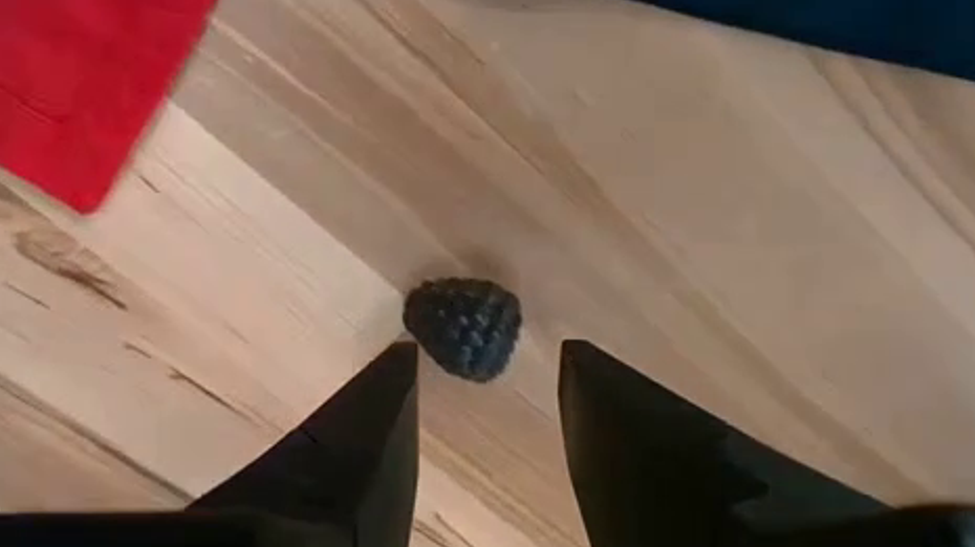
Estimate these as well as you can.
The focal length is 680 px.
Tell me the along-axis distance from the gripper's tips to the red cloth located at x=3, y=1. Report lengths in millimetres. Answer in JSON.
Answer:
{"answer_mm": 58}
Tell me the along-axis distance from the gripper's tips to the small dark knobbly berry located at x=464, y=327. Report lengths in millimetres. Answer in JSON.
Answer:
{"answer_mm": 39}
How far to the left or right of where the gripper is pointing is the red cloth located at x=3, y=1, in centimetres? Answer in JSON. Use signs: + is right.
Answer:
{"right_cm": -10.3}
